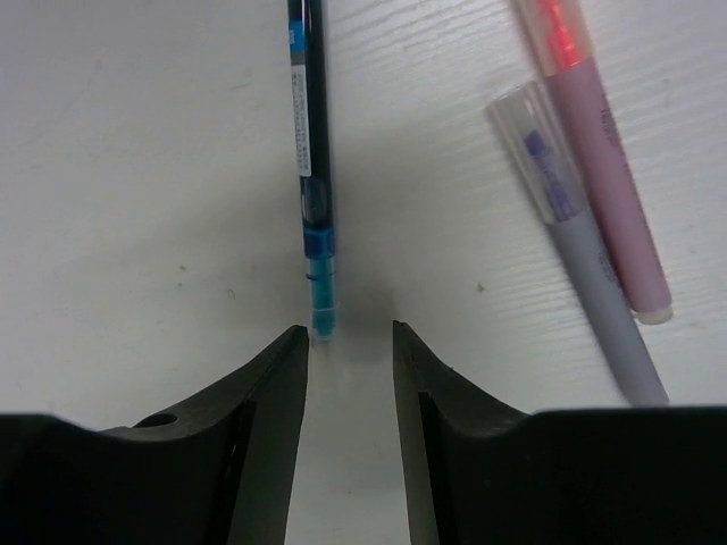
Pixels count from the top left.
Which one is less deep in the scene, the point at (252, 203) or the point at (400, 508)?
Answer: In the comparison between the point at (252, 203) and the point at (400, 508), the closer to the camera is the point at (252, 203).
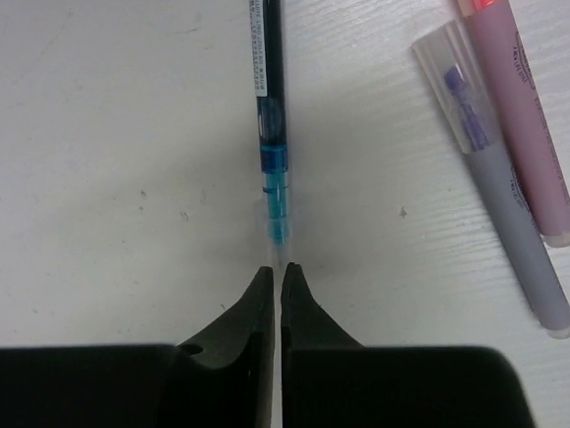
Which one is less deep in the scene, the point at (32, 230) or the point at (437, 259)?
Answer: In the comparison between the point at (32, 230) and the point at (437, 259), the closer to the camera is the point at (437, 259).
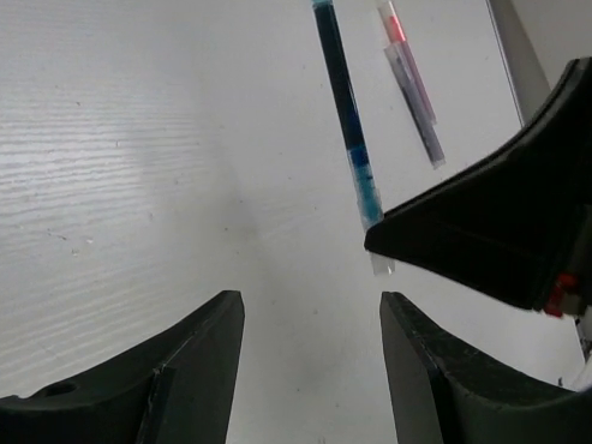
Which one is less deep in the scene, the point at (396, 304) or the point at (63, 96)?
Answer: In the comparison between the point at (396, 304) and the point at (63, 96), the closer to the camera is the point at (396, 304).
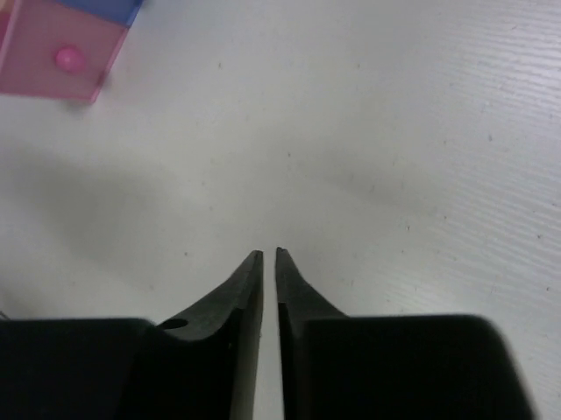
Which one is less deep in the scene, the point at (192, 75) or the point at (107, 278)?
Answer: In the comparison between the point at (192, 75) and the point at (107, 278), the closer to the camera is the point at (192, 75).
